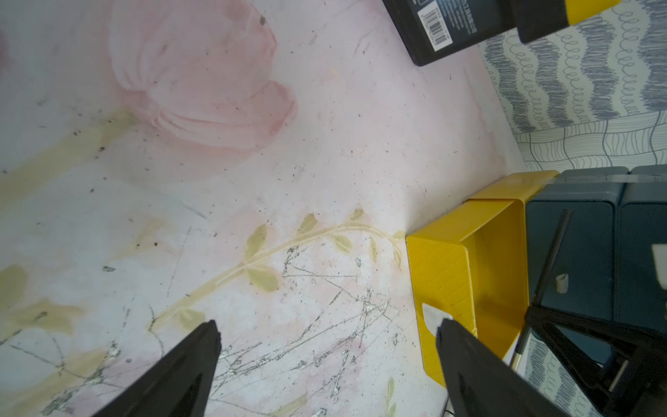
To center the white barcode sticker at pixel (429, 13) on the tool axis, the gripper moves 98 mm to the right and 139 mm up.
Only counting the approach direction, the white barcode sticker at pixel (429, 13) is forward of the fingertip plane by 218 mm.
